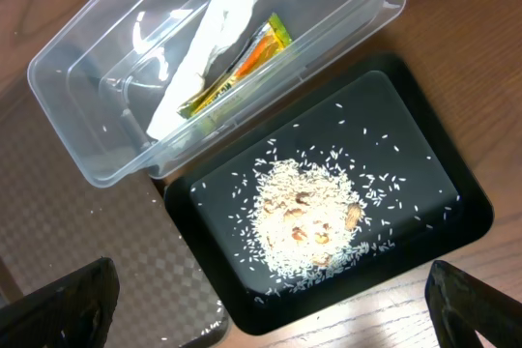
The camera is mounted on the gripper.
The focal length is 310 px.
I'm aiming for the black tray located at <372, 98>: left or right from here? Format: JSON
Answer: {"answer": "right"}
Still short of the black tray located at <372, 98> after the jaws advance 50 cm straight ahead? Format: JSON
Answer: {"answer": false}
